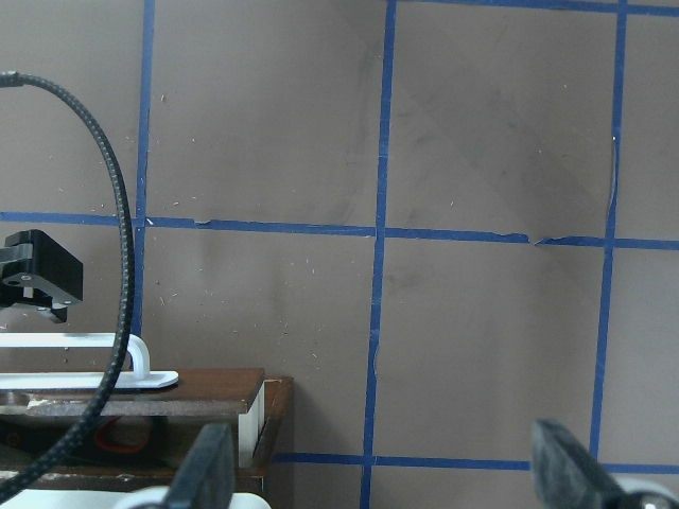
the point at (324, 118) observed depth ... 506 mm
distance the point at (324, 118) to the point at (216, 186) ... 130 mm
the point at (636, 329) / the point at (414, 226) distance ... 257 mm
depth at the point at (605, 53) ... 509 mm
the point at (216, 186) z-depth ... 505 mm
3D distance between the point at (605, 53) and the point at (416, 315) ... 335 mm
